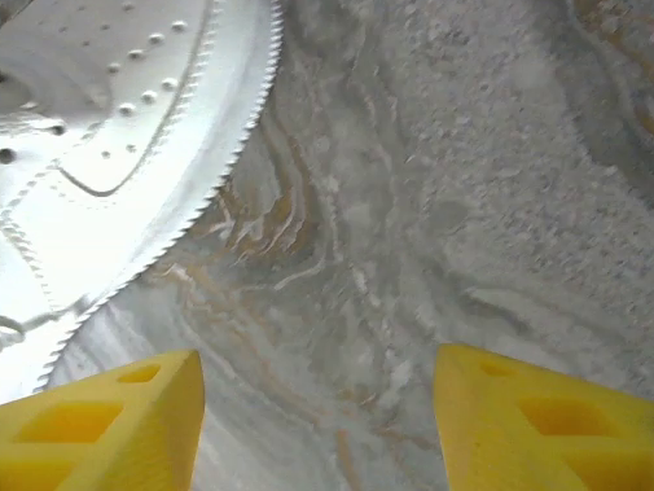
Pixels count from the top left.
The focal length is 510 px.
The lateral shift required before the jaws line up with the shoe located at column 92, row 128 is 5.8 cm left.
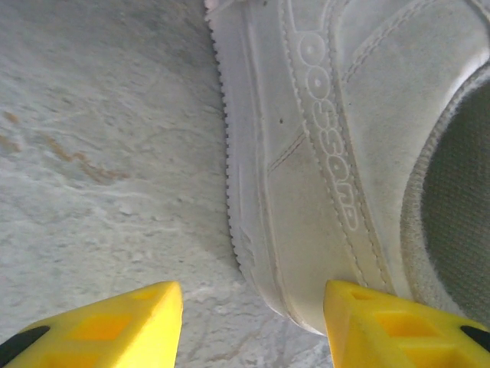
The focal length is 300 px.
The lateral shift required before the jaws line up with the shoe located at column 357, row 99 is 2.9 cm right.
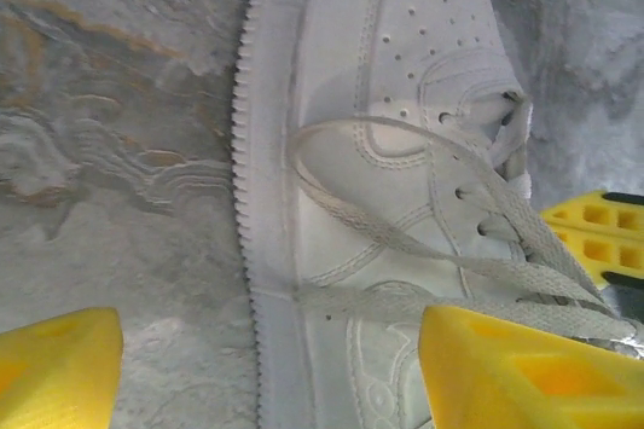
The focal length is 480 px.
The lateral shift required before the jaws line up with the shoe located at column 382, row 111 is 3.7 cm right.
